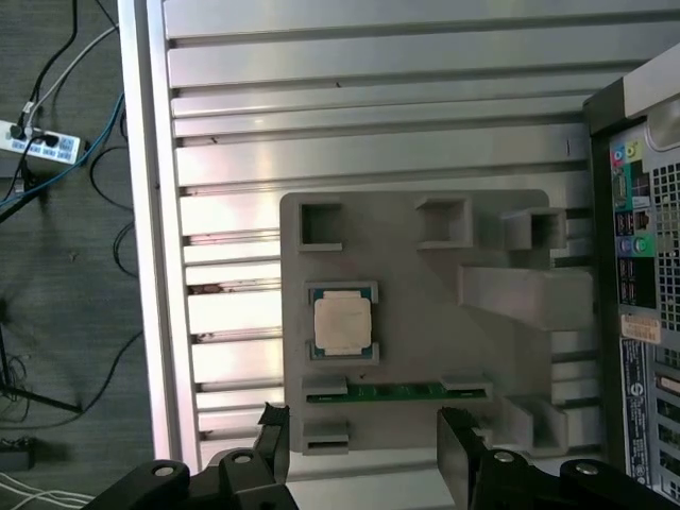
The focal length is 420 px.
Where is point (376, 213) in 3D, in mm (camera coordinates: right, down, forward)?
(31, -38, 335)

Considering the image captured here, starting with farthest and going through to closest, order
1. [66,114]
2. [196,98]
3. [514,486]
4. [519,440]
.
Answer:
[66,114] → [196,98] → [519,440] → [514,486]

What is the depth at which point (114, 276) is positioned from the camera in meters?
1.153

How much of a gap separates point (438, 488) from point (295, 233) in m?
0.243

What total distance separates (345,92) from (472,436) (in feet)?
0.948

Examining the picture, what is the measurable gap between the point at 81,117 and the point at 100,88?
95mm

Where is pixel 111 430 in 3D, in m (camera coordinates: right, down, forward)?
(-0.635, 0.474, 1.164)

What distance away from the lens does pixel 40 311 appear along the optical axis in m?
1.152

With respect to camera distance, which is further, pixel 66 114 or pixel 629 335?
pixel 66 114

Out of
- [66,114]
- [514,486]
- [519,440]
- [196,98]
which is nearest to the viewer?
[514,486]

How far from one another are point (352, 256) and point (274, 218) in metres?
0.070

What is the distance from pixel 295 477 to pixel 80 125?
1.179 m

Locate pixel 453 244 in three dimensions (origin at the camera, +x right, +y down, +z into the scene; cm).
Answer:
(8.2, -1.2, 29.9)

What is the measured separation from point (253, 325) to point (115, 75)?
1.119 metres

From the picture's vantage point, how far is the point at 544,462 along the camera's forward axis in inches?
13.99

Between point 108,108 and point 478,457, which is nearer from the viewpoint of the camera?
point 478,457

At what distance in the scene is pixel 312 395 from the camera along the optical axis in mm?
317

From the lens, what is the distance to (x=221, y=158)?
338mm

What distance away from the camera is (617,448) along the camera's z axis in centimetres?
33.5

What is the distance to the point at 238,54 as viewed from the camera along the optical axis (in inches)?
13.27

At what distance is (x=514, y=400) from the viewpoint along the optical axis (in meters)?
0.335

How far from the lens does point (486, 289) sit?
0.280 meters

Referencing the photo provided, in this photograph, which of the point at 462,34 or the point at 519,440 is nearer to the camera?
the point at 519,440
